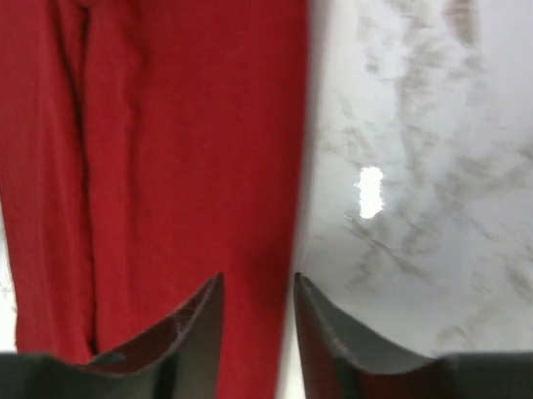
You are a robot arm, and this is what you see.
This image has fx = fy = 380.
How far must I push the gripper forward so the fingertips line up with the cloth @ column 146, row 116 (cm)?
7.5 cm
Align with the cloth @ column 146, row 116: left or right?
left
